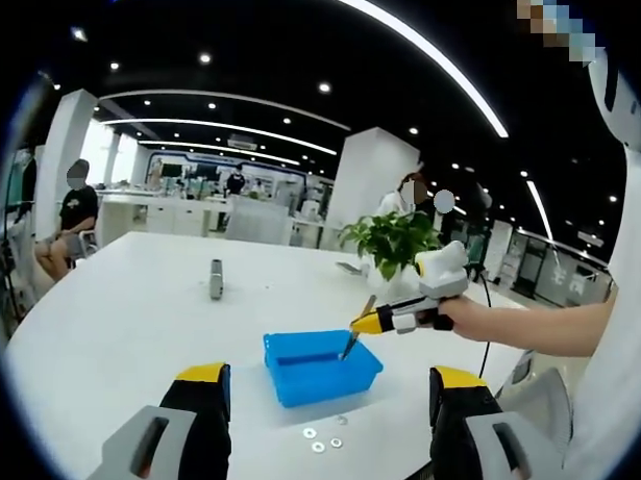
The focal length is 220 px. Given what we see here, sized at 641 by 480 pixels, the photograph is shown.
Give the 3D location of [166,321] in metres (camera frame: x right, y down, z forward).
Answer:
(-0.316, 0.154, 0.343)

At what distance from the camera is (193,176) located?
14.889ft

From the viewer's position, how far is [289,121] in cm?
405.5

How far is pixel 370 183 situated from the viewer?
3.07 meters

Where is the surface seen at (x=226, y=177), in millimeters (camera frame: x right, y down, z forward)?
(-2285, -1556, 4884)

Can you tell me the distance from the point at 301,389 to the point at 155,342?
273 mm

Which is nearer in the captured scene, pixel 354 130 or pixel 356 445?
pixel 356 445

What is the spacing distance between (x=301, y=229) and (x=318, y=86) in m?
2.38

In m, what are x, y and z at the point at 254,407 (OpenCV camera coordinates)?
(-0.093, 0.222, 0.223)

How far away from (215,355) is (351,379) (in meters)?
0.23

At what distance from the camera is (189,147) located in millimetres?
4563

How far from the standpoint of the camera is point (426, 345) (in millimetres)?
467

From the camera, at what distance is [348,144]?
3.65 metres

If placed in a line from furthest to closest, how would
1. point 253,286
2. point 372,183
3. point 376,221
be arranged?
point 372,183 > point 376,221 > point 253,286

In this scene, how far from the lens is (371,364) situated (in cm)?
31.3

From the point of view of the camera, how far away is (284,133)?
466.0 centimetres

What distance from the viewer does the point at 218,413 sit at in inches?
2.15

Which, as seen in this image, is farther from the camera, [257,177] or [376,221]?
[257,177]

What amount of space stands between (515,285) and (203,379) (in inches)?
255.21

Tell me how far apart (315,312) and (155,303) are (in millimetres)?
403

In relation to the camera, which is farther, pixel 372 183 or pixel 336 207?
pixel 336 207

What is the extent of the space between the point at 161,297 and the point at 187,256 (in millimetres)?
328

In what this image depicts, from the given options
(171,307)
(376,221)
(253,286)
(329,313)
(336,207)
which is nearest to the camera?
(171,307)
